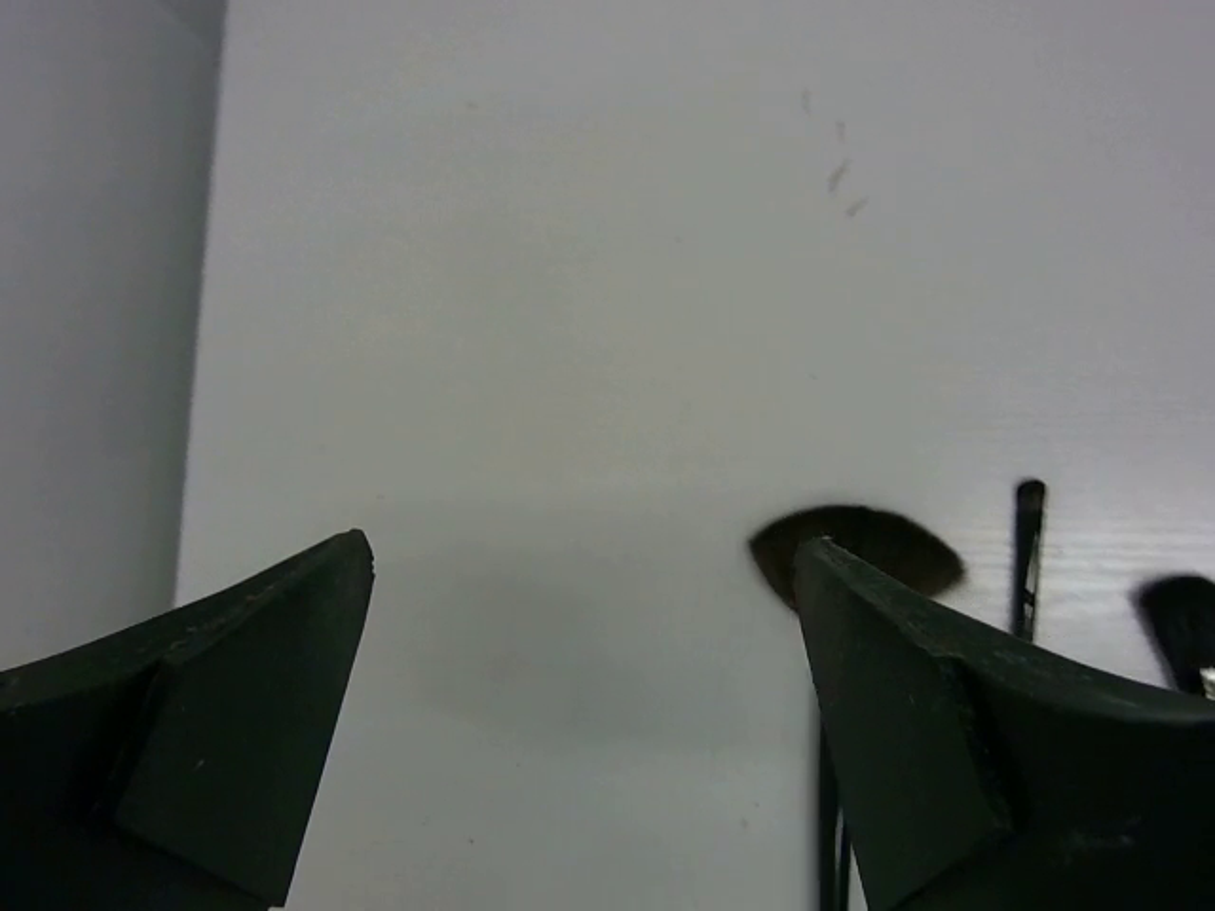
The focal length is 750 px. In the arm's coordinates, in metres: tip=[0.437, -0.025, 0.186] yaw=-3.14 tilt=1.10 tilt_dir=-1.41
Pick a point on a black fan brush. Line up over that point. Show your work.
Black fan brush: at (1174, 602)
Where the gripper would land: (717, 580)
Gap right in the picture ≈ 0.162 m
Gap up in the picture ≈ -0.012 m
Picture right, in the arm's axes = (cos(yaw), sin(yaw)) = (cos(-3.14), sin(-3.14)) = (-1.000, -0.002)
Picture up, in the arm's axes = (-sin(yaw), cos(yaw)) = (0.002, -1.000)
Move = gap right × picture right + gap up × picture up = 0.162 × (-1.000, -0.002) + (-0.012) × (0.002, -1.000) = (-0.162, 0.012) m
Target = tip + move = (0.437, -0.025) + (-0.162, 0.012) = (0.275, -0.013) m
Distance to move = √((-0.162)² + 0.012²) = 0.162 m
Already lined up (within 0.02 m)? 0.162 ≥ 0.02, so no
